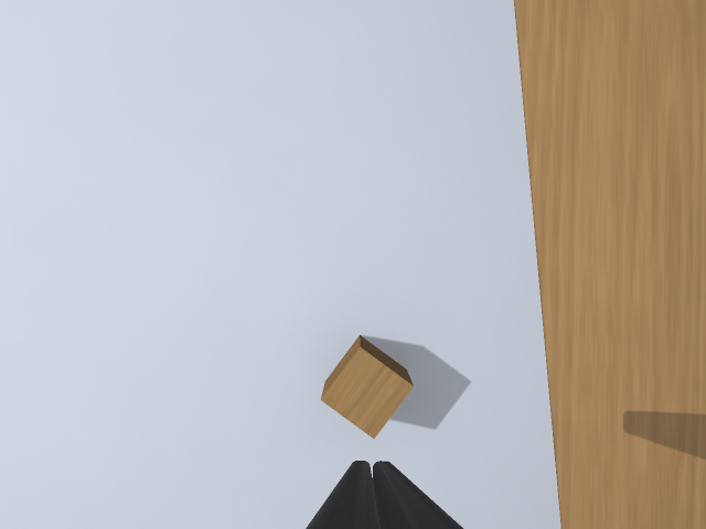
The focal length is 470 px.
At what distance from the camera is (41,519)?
0.247m

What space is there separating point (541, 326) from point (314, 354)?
0.381ft

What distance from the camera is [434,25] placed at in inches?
9.31

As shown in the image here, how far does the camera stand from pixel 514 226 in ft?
0.786

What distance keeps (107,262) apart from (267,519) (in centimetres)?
15.6

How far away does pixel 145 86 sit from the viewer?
0.783 feet

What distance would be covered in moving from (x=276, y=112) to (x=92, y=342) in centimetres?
15.1

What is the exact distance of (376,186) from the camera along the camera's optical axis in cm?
23.9

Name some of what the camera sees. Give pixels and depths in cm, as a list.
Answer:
- block (366, 387): 21.3 cm

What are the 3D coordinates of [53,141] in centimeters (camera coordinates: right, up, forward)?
(-15.2, 6.2, 24.0)

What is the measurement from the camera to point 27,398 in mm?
245

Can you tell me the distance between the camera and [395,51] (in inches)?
9.34

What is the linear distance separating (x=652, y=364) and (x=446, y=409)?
0.353 ft

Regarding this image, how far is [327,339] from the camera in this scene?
0.795 feet

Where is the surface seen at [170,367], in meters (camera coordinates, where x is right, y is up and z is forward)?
(-0.094, -0.053, 0.243)
